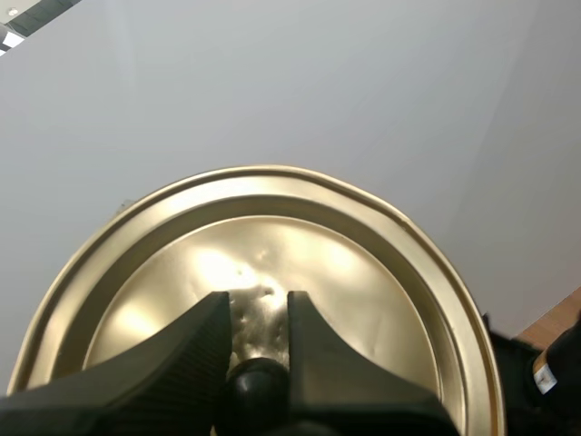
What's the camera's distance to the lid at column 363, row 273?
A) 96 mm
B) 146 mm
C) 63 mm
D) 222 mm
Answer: B)
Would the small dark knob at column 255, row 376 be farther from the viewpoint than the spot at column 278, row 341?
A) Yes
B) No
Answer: B)
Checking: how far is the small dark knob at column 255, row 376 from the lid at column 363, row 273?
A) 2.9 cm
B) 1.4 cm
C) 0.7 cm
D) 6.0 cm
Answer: D)
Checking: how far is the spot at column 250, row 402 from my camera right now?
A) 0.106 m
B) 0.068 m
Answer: A)
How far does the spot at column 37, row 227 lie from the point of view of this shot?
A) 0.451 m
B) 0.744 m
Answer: A)
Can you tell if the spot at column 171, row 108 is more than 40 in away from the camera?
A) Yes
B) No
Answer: B)
